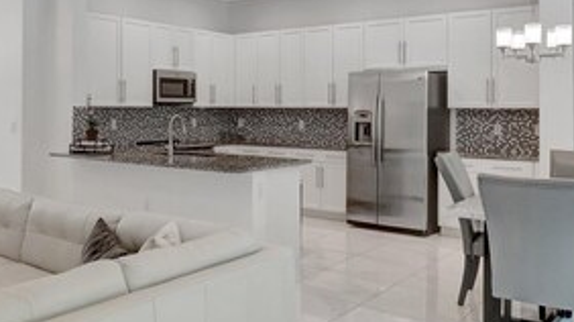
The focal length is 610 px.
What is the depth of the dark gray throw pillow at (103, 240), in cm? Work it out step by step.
Edges: (82, 249), (130, 250)
Physical size: about 22.3 cm
Size in pixels = sqrt((130 - 82)^2 + (250 - 249)^2) = 48 px
Depth = focal length * physical size / size in pixels = 610 * 22.3 / 48 = 283.4 cm
